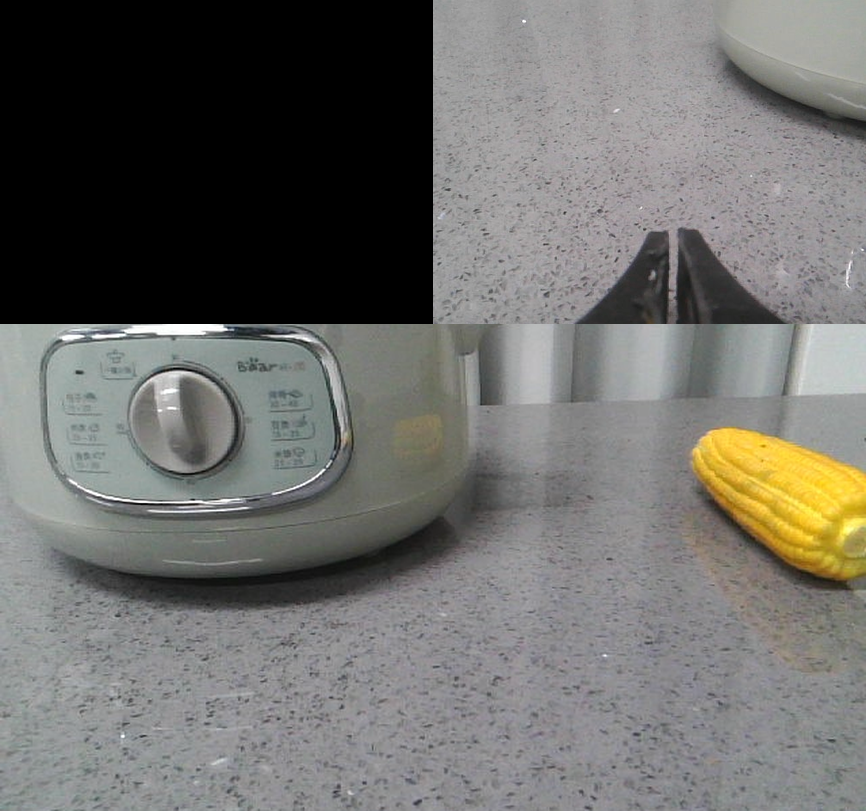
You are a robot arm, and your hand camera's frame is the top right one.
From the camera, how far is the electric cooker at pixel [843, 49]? Approximately 0.217m.
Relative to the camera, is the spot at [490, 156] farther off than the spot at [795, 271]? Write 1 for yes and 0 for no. 1
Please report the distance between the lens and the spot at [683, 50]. Approximately 0.369m.
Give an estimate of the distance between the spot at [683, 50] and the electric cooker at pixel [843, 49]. Approximately 0.172m.
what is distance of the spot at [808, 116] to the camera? Approximately 0.274m.
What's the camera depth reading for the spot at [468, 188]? Approximately 0.213m.
